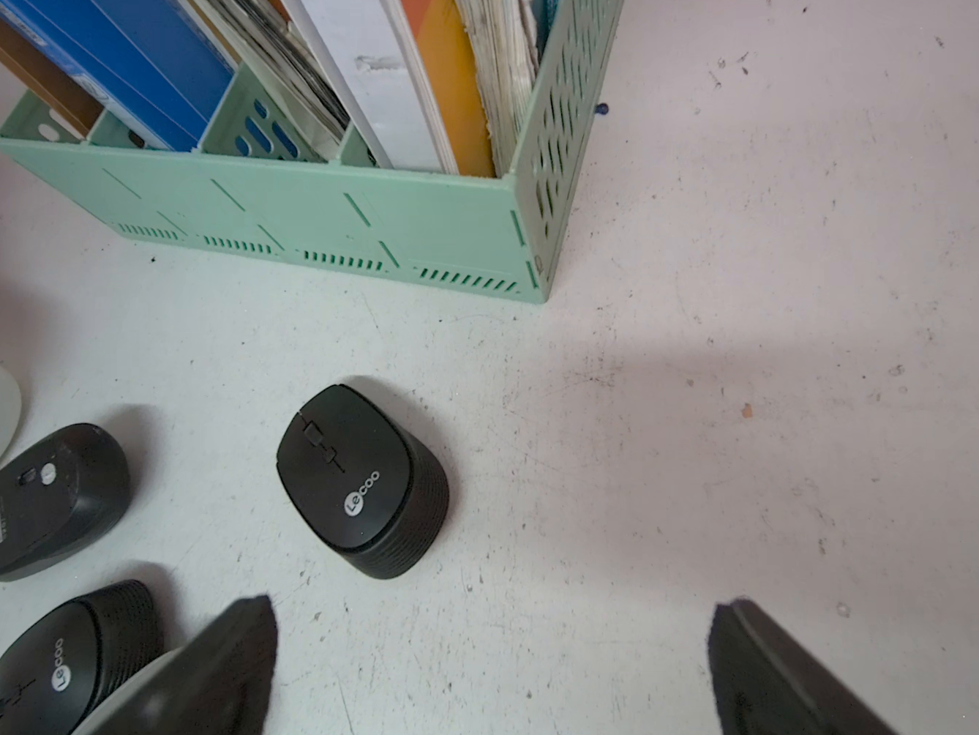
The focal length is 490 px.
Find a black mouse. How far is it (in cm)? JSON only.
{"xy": [361, 476], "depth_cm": 22.1}
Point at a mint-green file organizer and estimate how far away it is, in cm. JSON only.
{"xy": [454, 232], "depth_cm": 22.5}
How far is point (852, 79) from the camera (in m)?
0.272
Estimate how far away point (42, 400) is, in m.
0.326
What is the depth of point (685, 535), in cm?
21.0
